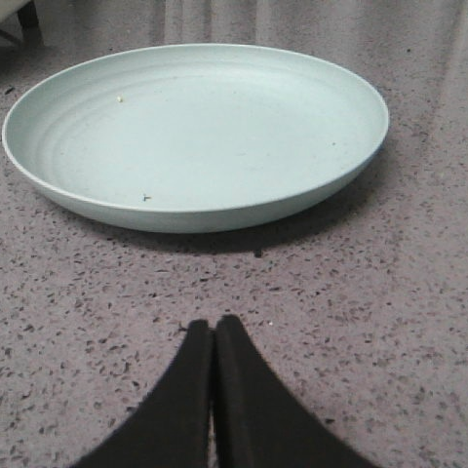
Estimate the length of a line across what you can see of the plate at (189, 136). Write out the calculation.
Real size ≈ 18.1 cm
Edges: (3, 138), (382, 138)
Size in the image = 382 − 3 = 379 px
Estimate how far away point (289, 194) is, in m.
0.188
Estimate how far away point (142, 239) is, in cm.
21.2
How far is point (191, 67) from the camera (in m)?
0.341
